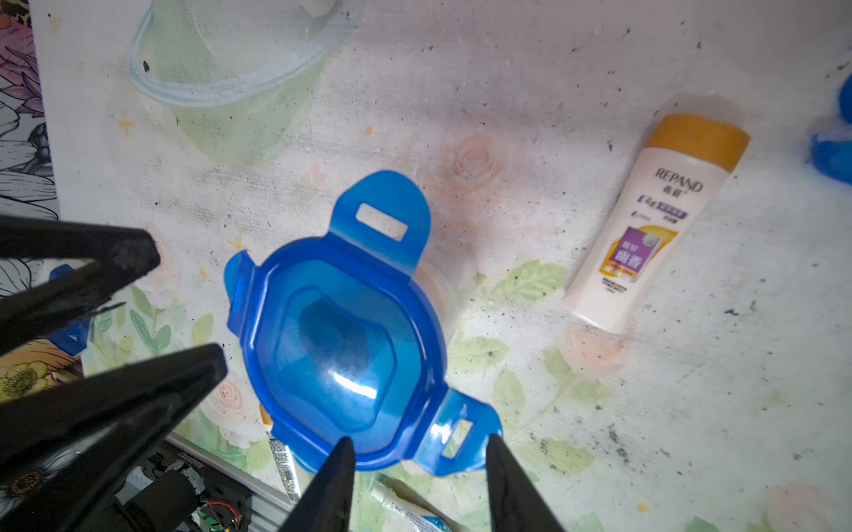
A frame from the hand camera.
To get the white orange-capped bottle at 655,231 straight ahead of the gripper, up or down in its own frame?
up

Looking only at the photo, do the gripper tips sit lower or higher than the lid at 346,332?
Lower

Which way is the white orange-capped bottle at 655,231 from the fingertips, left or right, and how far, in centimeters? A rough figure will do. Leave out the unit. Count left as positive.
-13

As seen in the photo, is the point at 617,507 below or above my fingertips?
Below

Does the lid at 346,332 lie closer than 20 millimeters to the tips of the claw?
No

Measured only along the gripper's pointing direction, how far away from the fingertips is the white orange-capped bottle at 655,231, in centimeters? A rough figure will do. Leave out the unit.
10

